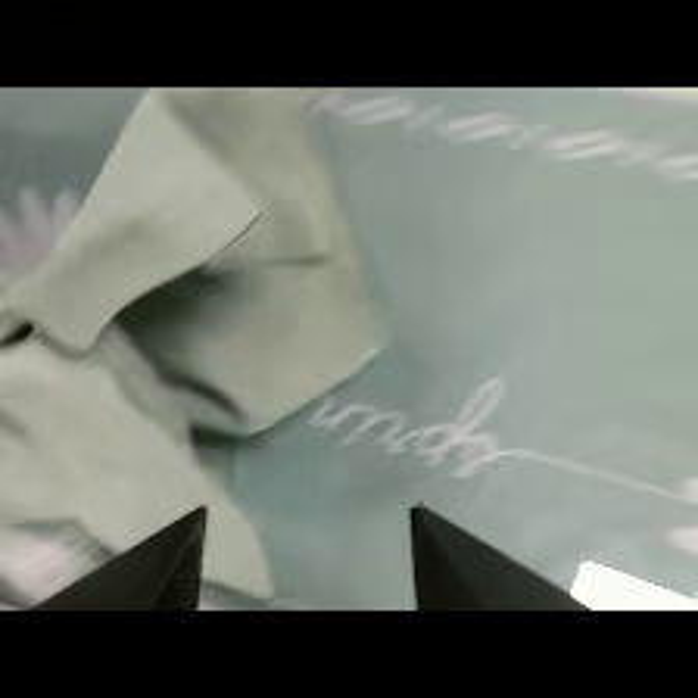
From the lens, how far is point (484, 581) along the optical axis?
0.146 m

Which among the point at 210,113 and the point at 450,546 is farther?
the point at 210,113

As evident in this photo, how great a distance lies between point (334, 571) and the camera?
1.016 ft

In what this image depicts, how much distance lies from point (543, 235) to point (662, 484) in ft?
0.321

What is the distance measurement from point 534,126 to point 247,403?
14.7 cm

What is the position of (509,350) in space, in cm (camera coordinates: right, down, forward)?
(7.6, -1.4, 26.3)

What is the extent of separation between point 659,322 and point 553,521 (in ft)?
0.276

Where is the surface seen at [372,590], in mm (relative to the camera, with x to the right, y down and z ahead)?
(30, 87, 306)

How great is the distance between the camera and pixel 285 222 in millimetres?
275

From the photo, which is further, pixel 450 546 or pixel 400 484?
pixel 400 484

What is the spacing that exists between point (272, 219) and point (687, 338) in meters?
0.152

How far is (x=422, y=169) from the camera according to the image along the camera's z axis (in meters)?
0.256

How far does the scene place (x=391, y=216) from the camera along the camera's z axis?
264 millimetres

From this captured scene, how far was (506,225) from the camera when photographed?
9.89 inches

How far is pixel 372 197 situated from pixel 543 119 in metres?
0.063

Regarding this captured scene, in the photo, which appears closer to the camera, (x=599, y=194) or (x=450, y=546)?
(x=450, y=546)

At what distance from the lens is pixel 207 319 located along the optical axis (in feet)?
0.924

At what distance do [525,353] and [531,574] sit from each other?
12.8 centimetres

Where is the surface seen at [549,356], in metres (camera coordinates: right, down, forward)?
(0.089, -0.012, 0.258)

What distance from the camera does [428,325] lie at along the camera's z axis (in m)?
0.271

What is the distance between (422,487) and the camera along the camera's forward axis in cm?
29.1
